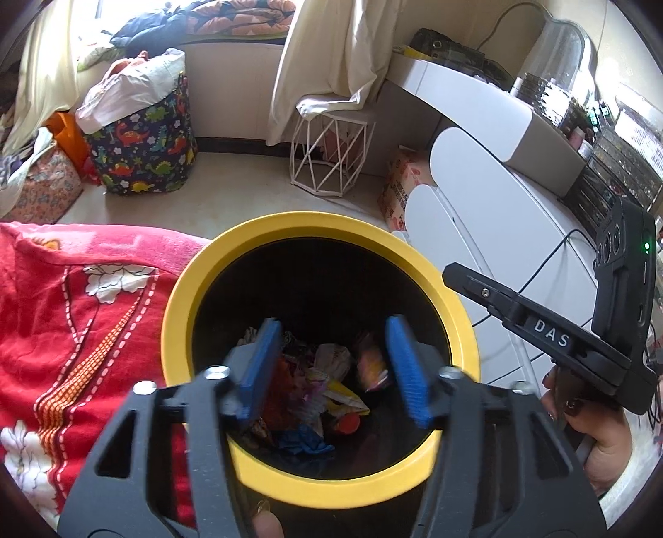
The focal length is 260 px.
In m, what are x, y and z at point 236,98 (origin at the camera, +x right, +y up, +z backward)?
(-0.472, 0.825, -1.021)

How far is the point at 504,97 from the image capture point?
358 mm

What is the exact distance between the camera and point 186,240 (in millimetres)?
270

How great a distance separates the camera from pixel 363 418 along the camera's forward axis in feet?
1.02

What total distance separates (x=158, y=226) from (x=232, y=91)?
74.2 centimetres

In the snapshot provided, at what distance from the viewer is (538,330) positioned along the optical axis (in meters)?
0.09

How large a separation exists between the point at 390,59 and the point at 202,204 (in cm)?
105.6

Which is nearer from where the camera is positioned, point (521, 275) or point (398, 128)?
point (521, 275)

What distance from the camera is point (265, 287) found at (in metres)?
0.28

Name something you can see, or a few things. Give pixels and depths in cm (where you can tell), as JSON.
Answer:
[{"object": "dinosaur-print bag", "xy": [145, 141], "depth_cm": 70.8}, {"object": "cardboard box", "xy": [402, 186], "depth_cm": 101.2}, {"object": "white wire stool", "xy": [332, 153]}, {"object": "red flowered blanket", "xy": [62, 315]}]

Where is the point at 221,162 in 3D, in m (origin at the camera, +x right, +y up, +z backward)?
(-0.583, 0.539, -1.193)

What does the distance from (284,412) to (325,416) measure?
7.3 centimetres

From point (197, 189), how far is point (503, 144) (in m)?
1.16

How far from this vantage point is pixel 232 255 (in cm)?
22.0

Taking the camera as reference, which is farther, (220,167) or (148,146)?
(220,167)

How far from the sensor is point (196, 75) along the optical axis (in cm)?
85.9

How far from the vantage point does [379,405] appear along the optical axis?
1.026 feet

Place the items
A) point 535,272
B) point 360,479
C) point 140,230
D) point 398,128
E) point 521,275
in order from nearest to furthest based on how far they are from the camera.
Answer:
point 360,479 < point 140,230 < point 535,272 < point 521,275 < point 398,128
